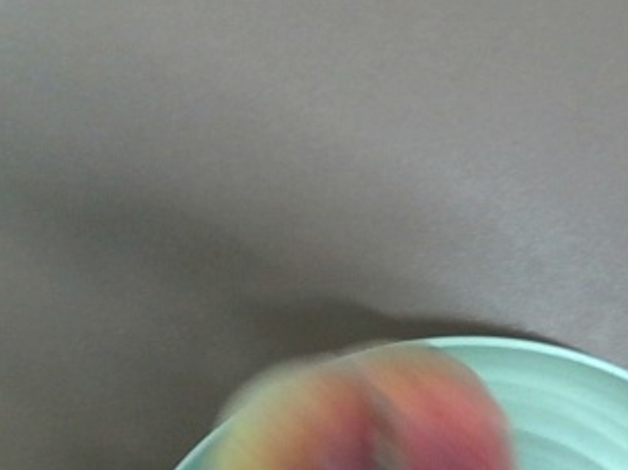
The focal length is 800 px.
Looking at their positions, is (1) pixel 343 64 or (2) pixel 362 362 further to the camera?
(1) pixel 343 64

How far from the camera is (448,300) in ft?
0.83

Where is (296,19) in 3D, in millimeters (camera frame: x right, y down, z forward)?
(-5, -68, 260)

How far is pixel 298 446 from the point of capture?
19.9 cm

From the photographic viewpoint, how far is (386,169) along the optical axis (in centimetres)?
25.5

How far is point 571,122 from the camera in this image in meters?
0.25

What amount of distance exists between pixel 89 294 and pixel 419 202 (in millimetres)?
110

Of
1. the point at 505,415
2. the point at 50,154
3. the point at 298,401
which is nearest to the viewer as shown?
the point at 298,401

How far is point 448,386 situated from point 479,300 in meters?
0.05

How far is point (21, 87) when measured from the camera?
26.7 centimetres

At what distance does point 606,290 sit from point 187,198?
0.452ft

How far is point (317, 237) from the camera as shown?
257mm

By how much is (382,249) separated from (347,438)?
0.245 ft

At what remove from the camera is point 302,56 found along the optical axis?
0.850ft

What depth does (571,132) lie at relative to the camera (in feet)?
0.82

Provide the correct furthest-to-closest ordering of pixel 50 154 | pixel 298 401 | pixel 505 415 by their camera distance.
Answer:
pixel 50 154 > pixel 505 415 > pixel 298 401

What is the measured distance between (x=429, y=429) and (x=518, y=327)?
0.211 ft

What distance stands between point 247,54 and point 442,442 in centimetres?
13.7

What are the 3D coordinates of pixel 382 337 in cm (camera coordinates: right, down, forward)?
(2.3, 3.3, 25.4)

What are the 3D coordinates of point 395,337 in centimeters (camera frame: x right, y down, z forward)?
(2.7, 3.3, 25.4)

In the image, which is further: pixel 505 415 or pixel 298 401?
pixel 505 415

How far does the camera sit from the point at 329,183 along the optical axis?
25.7 centimetres
